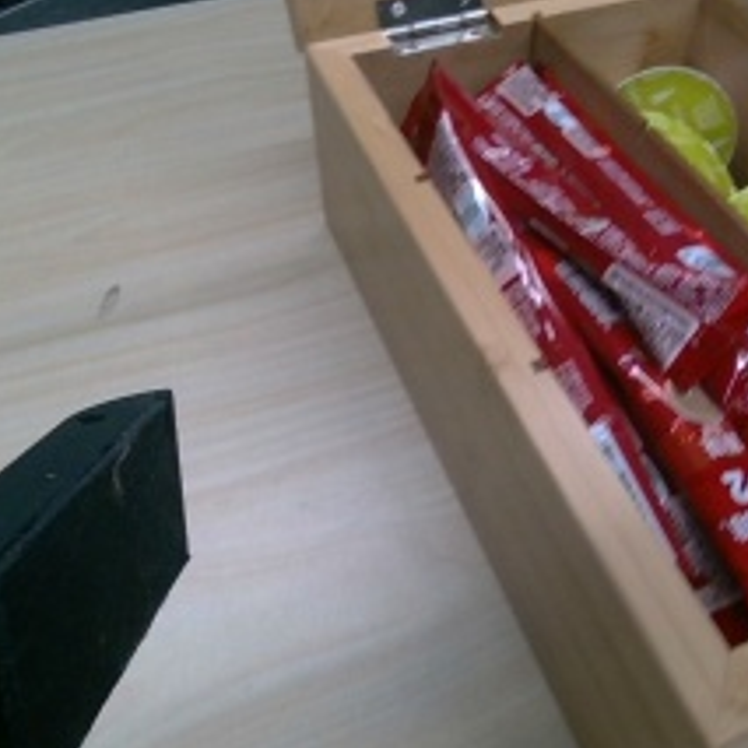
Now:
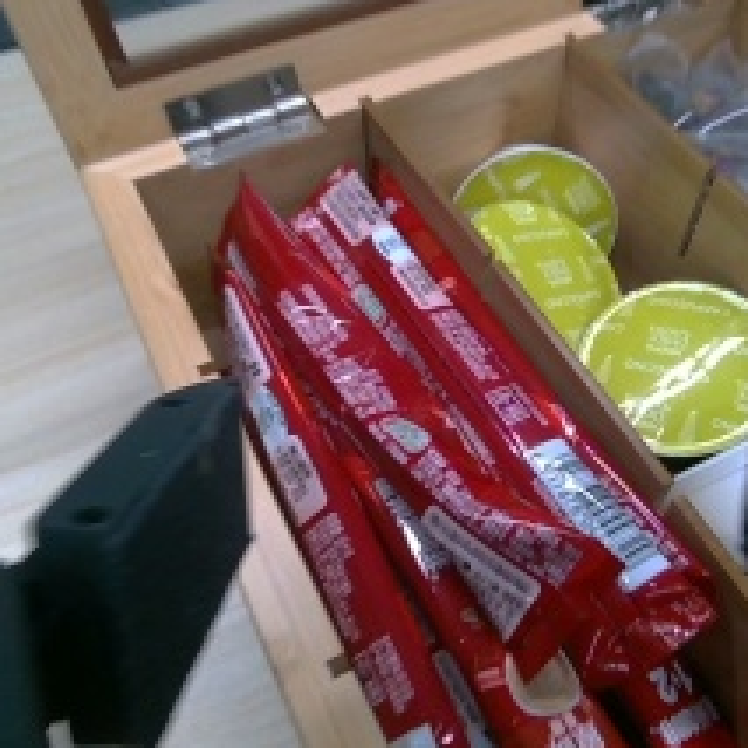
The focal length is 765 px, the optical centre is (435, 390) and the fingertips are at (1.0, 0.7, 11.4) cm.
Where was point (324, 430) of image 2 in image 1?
[519, 222]
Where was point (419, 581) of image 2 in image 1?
[592, 331]
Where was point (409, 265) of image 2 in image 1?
[576, 129]
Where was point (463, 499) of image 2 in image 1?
[639, 258]
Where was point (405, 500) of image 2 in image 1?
[584, 272]
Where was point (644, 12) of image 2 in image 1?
out of view
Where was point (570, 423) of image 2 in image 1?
[712, 242]
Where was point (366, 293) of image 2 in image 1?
[541, 149]
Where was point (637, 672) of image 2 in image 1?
out of view
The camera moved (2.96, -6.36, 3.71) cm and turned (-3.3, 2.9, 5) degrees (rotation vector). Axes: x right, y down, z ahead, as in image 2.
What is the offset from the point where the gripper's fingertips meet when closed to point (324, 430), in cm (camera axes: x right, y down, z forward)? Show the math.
Same point in image 1: (519, 222)
Lens distortion: small
Corrected for the turn = (519, 222) rotated by (3.3, -2.9, -5) degrees = (464, 171)
Shift in y = 171 - 430 = -259 px
Pixels from centre = 171 - 390 = -219 px
Depth = (focal length * move down - pixels from centre * move ahead) / shift = (765 * (-6.36) - (-219) * 3.71) / (-259) = (-4865.4 - (-812.49)) / (-259) = -4052.91 / (-259) = 15.6 cm
Right of the camera = (x - centre x) * depth / focal length = (324 - 435) * 15.6 / 765 = -2.3 cm
Down from the camera = (y - centre y) * depth / focal length = (430 - 390) * 15.6 / 765 = 0.8 cm
From the fingertips = (right, down, depth) - fingertips = (-2.3, 0.8, 15.6) - (1.0, 0.7, 11.4) = (-3.3, 0.1, 4.2) cm
Between the fingers? no
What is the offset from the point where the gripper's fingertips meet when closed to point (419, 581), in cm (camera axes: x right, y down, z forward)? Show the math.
Same point in image 1: (592, 331)
Lens distortion: small
Corrected for the turn = (592, 331) rotated by (3.3, -2.9, -5) degrees = (545, 275)
Shift in y = 275 - 581 = -306 px
Pixels from centre = 275 - 390 = -115 px
Depth = (focal length * move down - pixels from centre * move ahead) / shift = (765 * (-6.36) - (-115) * 3.71) / (-306) = (-4865.4 - (-426.65)) / (-306) = -4438.75 / (-306) = 14.5 cm
Right of the camera = (x - centre x) * depth / focal length = (419 - 435) * 14.5 / 765 = -0.3 cm
Down from the camera = (y - centre y) * depth / focal length = (581 - 390) * 14.5 / 765 = 3.6 cm
From the fingertips = (right, down, depth) - fingertips = (-0.3, 3.6, 14.5) - (1.0, 0.7, 11.4) = (-1.3, 2.9, 3.1) cm
Between the fingers? no
